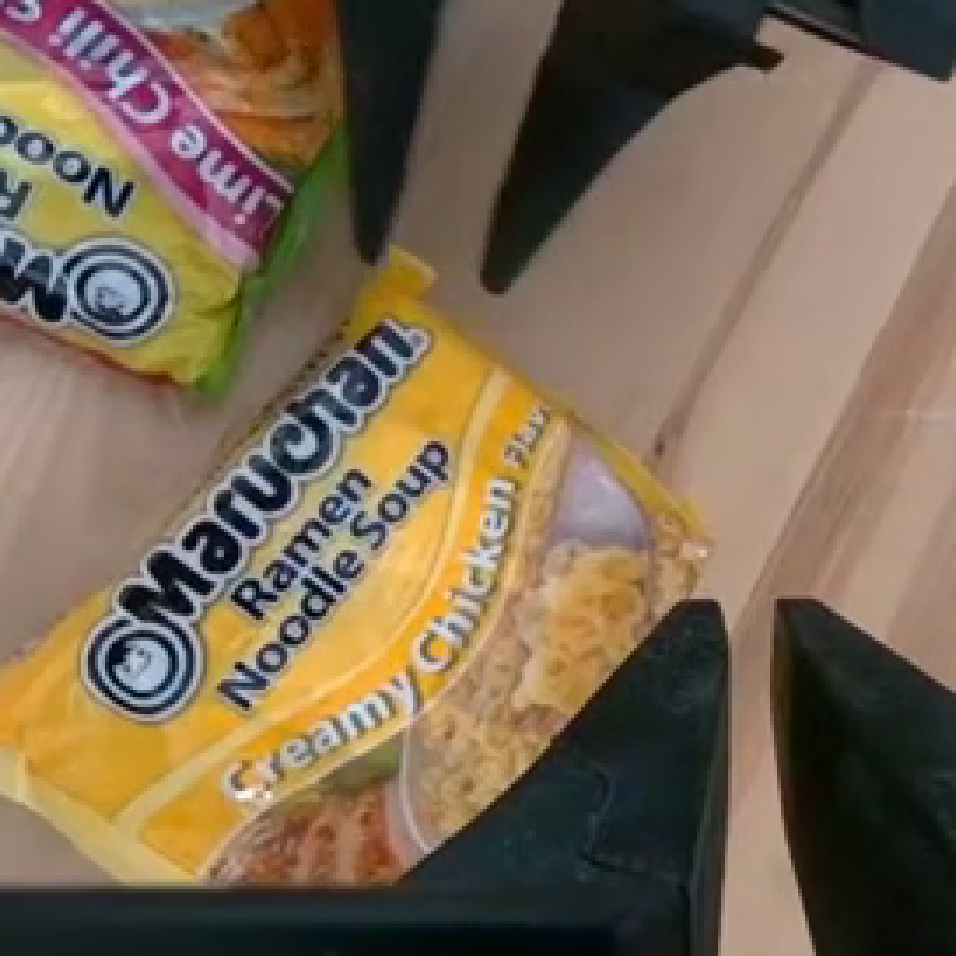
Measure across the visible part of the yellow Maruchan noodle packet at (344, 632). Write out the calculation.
Real size ~ 13.2 cm
Opposite edges: (114, 870), (563, 407)
Size in the image = sqrt((563 - 114)**2 + (870 - 407)**2) = 645 px
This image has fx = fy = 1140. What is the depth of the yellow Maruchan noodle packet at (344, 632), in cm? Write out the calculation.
Depth = focal length * real size / size in the image = 1140 * 13.2 / 645 = 23.3 cm
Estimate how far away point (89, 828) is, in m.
0.214
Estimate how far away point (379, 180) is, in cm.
22.7
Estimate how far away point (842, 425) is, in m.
0.333
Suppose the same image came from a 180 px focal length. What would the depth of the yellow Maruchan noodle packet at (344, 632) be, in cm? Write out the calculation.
Depth = focal length * real size / size in the image = 180 * 13.2 / 645 = 3.7 cm
